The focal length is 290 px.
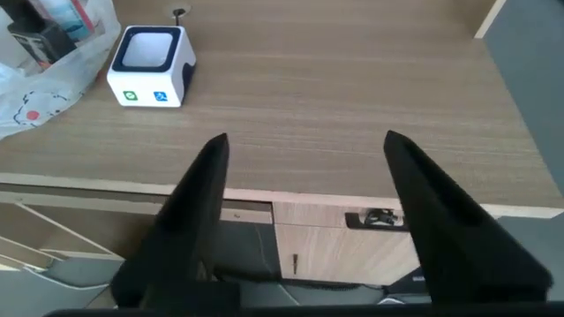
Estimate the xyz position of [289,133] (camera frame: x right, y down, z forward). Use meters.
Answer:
(0.010, -0.035, 0.403)

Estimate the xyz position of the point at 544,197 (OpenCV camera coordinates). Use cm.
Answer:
(32.9, 4.9, 35.7)

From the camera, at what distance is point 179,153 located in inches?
15.00

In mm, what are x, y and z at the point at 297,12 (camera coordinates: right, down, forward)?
(32, -297, 581)

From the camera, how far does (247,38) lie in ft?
1.74

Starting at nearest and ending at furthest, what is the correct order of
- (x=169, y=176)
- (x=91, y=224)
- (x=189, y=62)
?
(x=169, y=176) → (x=189, y=62) → (x=91, y=224)

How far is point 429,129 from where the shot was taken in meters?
0.41

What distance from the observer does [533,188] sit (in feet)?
1.19

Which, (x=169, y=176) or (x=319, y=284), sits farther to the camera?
(x=319, y=284)

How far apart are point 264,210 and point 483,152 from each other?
1.068 ft

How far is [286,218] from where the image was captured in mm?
490

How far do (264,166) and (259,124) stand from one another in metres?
0.07

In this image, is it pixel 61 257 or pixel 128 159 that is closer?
pixel 128 159

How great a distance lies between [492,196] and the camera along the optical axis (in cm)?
36.0

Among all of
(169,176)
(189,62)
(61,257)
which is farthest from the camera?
(61,257)

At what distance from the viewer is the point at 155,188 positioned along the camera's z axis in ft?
1.20

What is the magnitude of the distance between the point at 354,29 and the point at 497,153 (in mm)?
329

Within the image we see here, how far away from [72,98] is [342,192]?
417mm

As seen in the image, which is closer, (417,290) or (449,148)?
(449,148)

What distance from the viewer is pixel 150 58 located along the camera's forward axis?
410mm

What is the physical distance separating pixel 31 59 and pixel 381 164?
0.59 m

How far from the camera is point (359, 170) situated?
37.3cm

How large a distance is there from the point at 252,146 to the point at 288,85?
13.1cm
